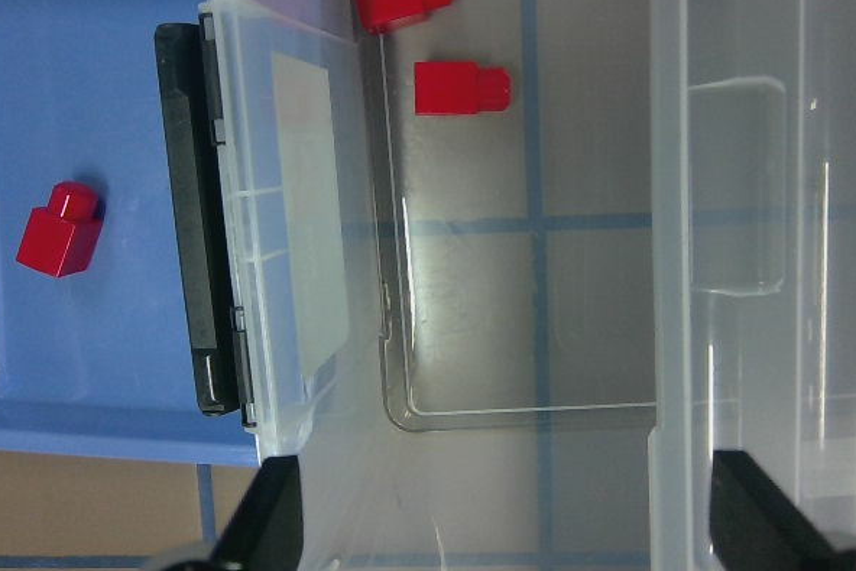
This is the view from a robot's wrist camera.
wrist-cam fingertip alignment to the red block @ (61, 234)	left by 10 in, then up by 1 in
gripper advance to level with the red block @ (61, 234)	10 in
